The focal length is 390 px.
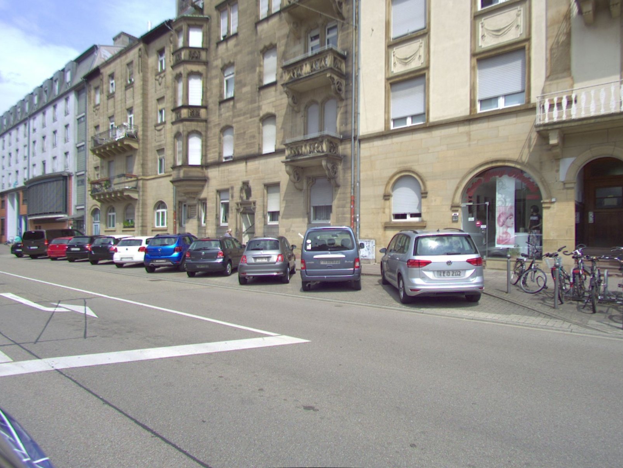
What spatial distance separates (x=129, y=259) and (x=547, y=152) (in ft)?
58.3

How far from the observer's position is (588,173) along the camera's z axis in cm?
1387

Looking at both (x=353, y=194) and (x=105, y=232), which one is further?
(x=105, y=232)

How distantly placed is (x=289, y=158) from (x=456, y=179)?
25.3 ft

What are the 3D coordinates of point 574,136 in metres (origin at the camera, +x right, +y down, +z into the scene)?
(8.09, -2.91, 11.81)

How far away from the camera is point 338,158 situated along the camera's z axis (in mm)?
17298

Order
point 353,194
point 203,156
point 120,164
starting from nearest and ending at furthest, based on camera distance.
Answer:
point 353,194 → point 203,156 → point 120,164

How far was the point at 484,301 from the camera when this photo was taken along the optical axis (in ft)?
28.9

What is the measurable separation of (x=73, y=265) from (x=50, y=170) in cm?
2772

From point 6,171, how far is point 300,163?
58.0m

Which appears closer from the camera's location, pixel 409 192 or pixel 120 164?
pixel 409 192

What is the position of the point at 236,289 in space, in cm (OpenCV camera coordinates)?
(-236, 168, 1227)

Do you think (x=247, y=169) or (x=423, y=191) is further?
(x=247, y=169)

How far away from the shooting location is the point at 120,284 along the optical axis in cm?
1322

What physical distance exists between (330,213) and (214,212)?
8.32 meters

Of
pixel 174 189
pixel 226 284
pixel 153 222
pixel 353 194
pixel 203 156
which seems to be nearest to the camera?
pixel 226 284

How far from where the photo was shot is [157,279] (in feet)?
49.0

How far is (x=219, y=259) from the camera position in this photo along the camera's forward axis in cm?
1431

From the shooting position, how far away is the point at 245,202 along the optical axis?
22323 mm

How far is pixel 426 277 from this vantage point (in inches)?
319

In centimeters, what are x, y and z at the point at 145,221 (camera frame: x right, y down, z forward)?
(-1231, -92, 2906)

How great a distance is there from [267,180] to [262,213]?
1.73 meters

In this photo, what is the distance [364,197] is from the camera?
1673 centimetres
